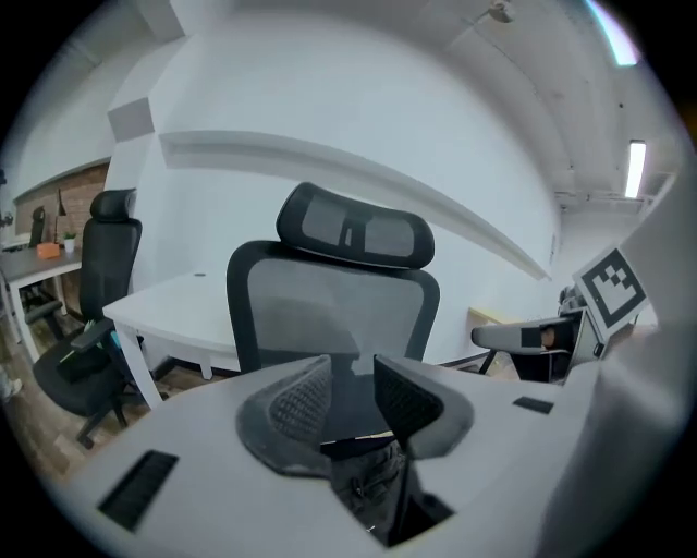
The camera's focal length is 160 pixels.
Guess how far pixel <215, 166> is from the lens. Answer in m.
0.612
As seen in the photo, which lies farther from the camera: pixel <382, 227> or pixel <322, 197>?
pixel <382, 227>
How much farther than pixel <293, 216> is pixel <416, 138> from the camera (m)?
0.434
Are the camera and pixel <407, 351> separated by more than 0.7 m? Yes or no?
No.
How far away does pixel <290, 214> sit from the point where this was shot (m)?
0.276
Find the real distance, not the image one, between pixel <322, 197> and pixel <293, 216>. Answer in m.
0.089
